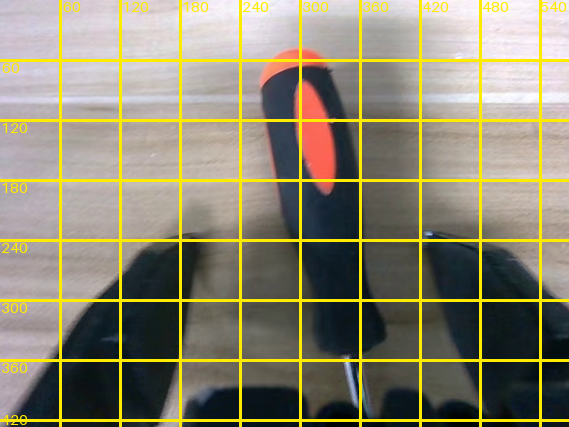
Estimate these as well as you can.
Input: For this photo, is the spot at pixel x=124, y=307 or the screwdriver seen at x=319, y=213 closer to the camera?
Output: the spot at pixel x=124, y=307
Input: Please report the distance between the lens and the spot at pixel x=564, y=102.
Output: 12.0 centimeters
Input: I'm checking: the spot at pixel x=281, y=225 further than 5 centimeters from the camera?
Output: yes
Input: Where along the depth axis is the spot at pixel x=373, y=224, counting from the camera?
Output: 11.2 centimeters
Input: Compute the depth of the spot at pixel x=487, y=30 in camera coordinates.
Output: 13.0 centimeters
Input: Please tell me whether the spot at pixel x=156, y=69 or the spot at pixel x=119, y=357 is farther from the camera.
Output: the spot at pixel x=156, y=69
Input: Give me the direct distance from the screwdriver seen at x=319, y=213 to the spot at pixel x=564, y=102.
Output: 9.9 centimeters
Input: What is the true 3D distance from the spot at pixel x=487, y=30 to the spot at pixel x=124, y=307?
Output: 15.2 centimeters
